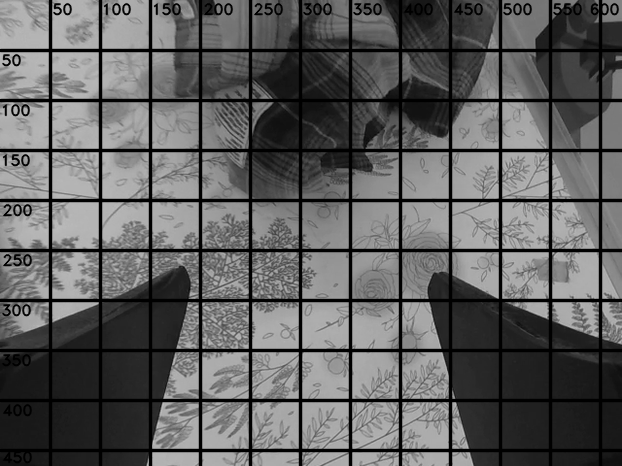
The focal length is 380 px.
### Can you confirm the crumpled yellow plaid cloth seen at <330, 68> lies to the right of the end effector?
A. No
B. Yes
B

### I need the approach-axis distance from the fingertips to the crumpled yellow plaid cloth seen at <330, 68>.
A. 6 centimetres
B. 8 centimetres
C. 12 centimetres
C

